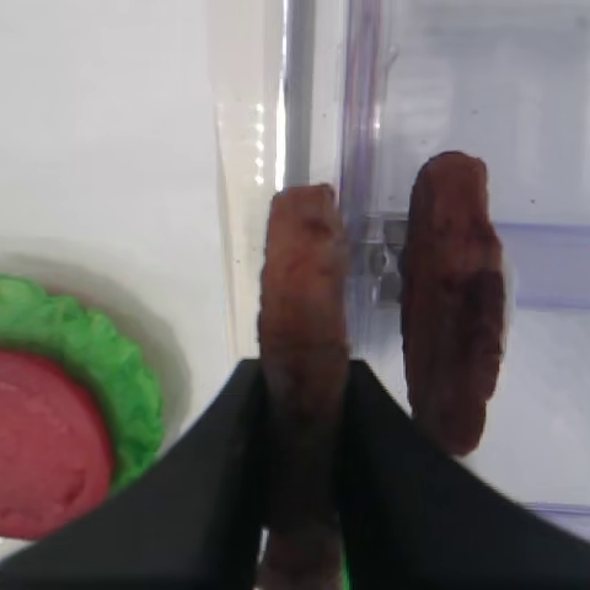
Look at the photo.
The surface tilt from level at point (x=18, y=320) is 5°.
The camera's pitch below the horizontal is 71°.
